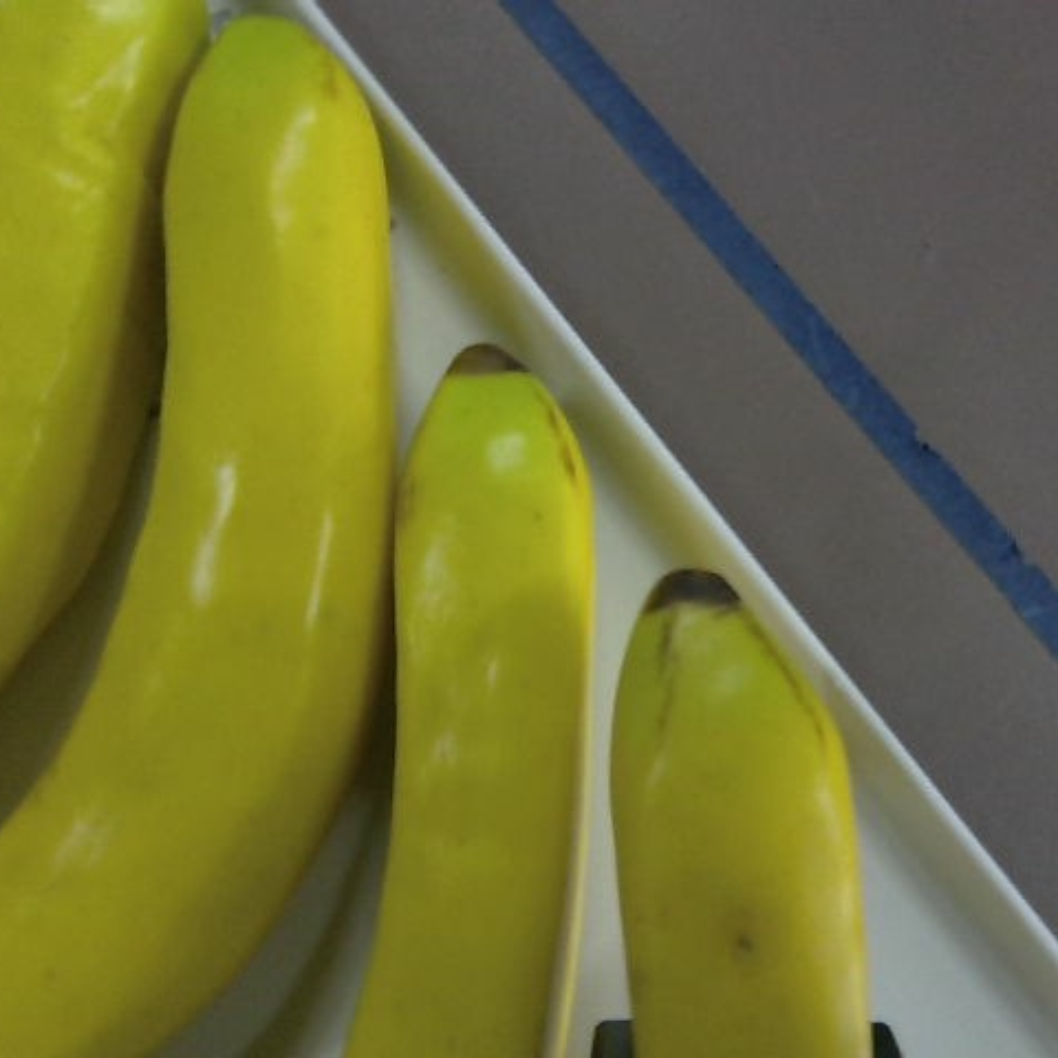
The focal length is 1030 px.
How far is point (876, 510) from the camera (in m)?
0.219
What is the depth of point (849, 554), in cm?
21.6
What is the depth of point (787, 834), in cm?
12.6
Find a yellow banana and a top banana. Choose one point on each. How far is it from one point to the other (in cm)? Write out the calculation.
Yellow banana: pixel (492, 497), depth ≈ 15.7 cm
Top banana: pixel (78, 82), depth ≈ 17.0 cm
Offset in the image plane ≈ 10.0 cm
Depth offset = 17.0 - 15.7 = 1.3 cm
Total distance = sqrt(offset in the image plane^2 + depth offset^2) = sqrt(10.0^2 + 1.3^2) = 10.1 cm
